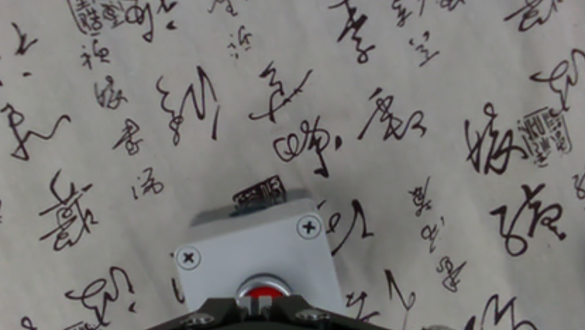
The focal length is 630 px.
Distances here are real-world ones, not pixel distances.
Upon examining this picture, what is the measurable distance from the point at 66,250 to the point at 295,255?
157mm

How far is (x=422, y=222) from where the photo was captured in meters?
0.387

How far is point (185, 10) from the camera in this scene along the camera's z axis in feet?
1.208

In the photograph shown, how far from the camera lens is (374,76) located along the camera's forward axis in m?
0.379

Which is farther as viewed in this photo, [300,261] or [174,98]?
[174,98]

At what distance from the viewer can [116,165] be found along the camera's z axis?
1.230 feet

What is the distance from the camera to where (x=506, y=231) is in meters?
0.391

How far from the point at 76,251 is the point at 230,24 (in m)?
0.164

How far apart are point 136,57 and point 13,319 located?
0.176 metres

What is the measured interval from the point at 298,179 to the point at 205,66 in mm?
87

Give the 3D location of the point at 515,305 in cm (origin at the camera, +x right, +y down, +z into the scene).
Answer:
(13.4, 8.5, 39.7)

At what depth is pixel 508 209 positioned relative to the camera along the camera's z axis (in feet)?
1.276

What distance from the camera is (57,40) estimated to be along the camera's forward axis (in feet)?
1.203

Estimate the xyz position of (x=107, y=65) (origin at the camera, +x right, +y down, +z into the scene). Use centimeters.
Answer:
(-10.9, -5.9, 37.0)

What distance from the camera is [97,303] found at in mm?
384

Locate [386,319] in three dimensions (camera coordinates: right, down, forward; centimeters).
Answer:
(5.7, 9.3, 39.3)

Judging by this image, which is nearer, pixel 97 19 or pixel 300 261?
pixel 300 261

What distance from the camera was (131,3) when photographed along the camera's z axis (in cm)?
36.7

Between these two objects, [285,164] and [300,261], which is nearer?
[300,261]

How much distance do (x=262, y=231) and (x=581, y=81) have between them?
8.55 inches

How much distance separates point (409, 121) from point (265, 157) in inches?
3.45
